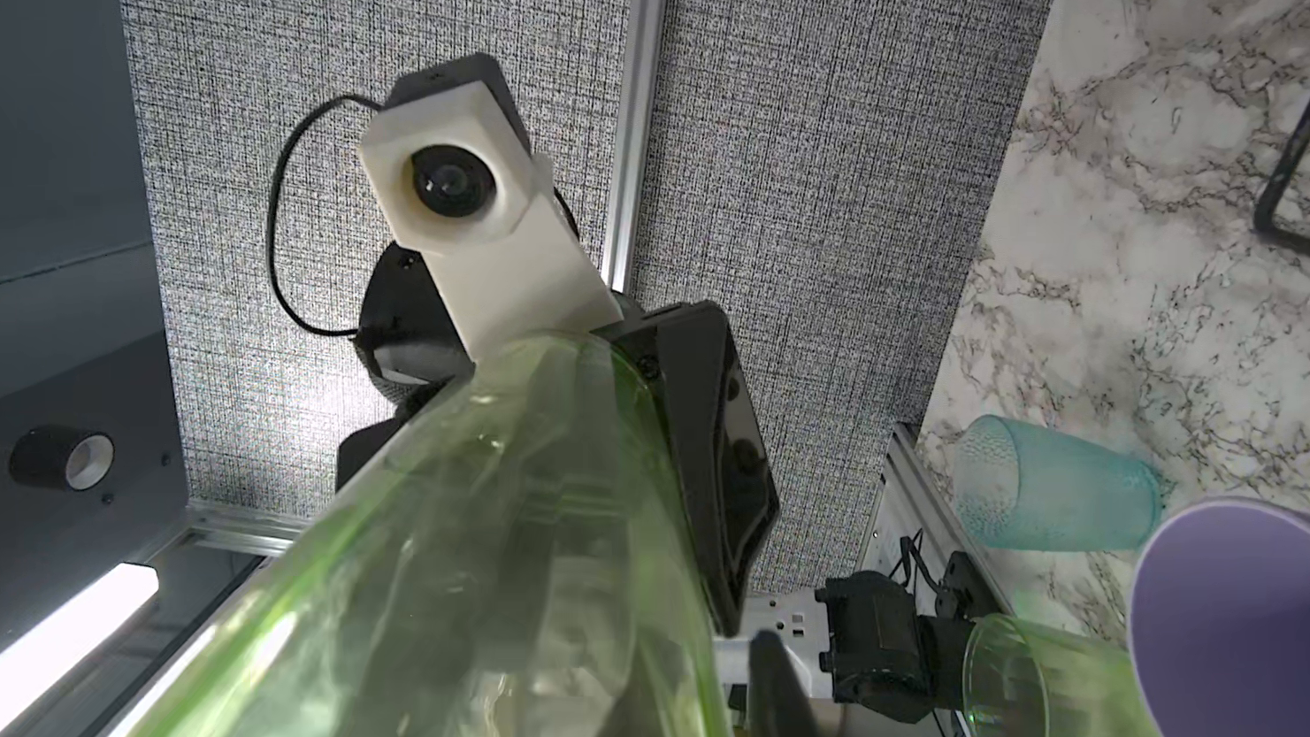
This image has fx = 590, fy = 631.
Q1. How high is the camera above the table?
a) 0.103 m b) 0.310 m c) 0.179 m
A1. b

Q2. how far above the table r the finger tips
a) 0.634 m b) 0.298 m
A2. b

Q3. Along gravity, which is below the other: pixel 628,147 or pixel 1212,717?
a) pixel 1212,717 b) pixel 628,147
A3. a

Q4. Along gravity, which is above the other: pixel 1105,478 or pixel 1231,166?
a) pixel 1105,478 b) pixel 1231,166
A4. a

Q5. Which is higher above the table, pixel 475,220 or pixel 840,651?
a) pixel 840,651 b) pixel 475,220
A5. b

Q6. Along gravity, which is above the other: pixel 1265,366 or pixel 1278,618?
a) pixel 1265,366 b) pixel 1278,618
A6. b

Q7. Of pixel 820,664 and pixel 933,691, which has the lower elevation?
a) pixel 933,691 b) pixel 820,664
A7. a

